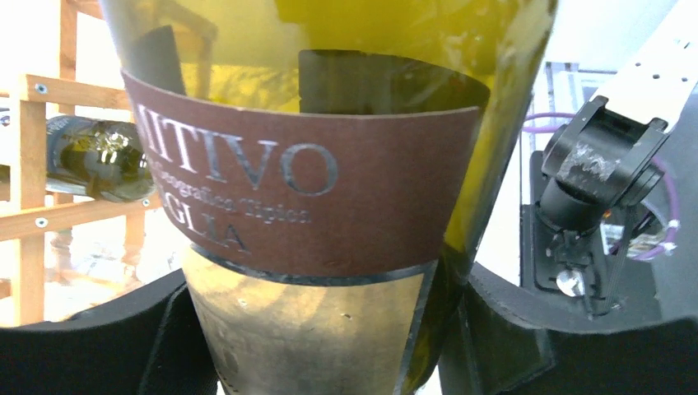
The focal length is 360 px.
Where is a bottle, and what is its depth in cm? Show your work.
Location: (98, 169)
Opposite edges: (95, 199), (105, 120)
Size in the image = √((105 − 95)² + (199 − 120)²) = 80 px
True size ≈ 7.1 cm
Distance = focal length × true size / size in the image = 360 × 7.1 / 80 = 31.9 cm
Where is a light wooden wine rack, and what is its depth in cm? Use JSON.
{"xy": [30, 220], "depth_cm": 27.4}
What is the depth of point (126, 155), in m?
0.305
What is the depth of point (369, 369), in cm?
7.9
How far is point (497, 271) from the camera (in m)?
0.387
